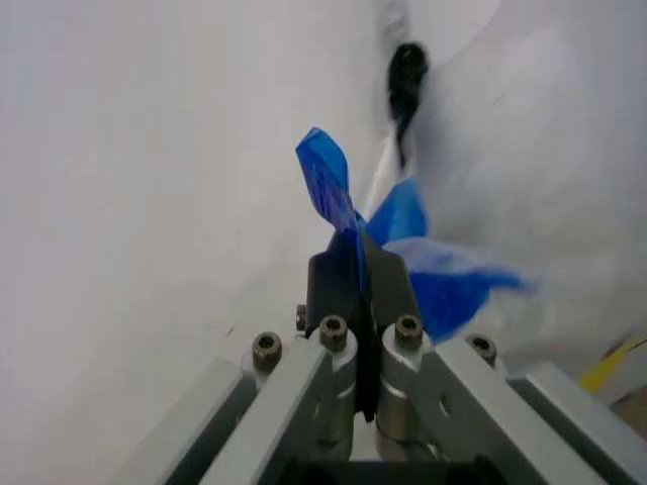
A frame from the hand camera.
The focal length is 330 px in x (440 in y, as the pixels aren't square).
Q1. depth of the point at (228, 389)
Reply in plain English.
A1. The depth at the point at (228, 389) is 2.9 in.

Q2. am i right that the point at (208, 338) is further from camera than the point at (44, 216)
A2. yes

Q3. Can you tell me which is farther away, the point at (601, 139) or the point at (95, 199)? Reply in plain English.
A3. Out of the point at (601, 139) and the point at (95, 199), the one further from the camera is the point at (601, 139).

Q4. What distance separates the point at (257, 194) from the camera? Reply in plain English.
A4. The point at (257, 194) has a depth from the camera of 13.3 in.

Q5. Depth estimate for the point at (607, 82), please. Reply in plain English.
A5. Along the camera's viewing axis, the point at (607, 82) is 18.1 in out.

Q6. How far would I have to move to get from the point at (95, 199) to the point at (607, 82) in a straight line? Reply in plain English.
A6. As the crow flies, the point at (95, 199) to the point at (607, 82) is 25.3 in.

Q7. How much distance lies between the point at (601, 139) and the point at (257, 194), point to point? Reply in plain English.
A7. The Euclidean distance from the point at (601, 139) to the point at (257, 194) measures 20.0 in.

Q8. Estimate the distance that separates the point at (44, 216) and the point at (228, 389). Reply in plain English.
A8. The distance from the point at (44, 216) to the point at (228, 389) is 12.0 in.

